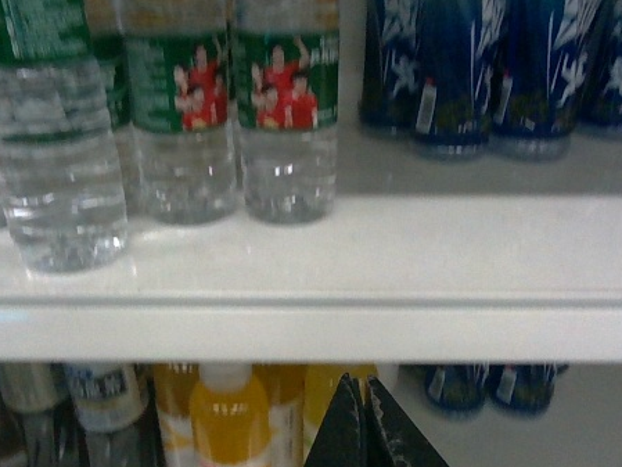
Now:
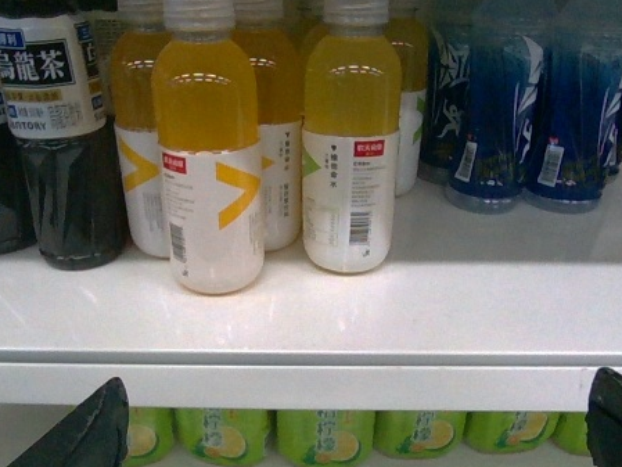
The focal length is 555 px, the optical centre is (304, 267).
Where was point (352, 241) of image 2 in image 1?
out of view
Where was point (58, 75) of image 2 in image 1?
[118, 391]
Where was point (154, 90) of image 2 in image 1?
[192, 415]
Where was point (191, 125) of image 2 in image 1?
[221, 448]
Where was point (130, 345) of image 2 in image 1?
out of view
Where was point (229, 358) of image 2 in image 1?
out of view
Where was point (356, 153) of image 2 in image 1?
hidden
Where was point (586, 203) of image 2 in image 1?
[536, 416]
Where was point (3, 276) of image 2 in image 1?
out of view
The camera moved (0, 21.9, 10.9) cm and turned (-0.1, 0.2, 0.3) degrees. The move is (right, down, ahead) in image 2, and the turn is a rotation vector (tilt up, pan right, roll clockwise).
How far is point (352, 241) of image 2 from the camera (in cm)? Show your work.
Same point in image 1: out of view, so can't triangulate
Depth by eye ≈ 37.8 cm
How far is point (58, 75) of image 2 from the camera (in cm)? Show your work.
Same point in image 1: (118, 391)
Lens distortion: small
Corrected for the turn = (118, 391) rotated by (0.1, -0.2, -0.3) degrees = (117, 391)
Parallax in y = 391 - 75 = 316 px
Pixels from centre = 391 - 267 = 124 px
Depth = (focal length * move down - pixels from centre * move ahead) / parallax = (555 * 21.9 - 124 * 10.9) / 316 = (12154.5 - 1351.6) / 316 = 10802.9 / 316 = 34.2 cm
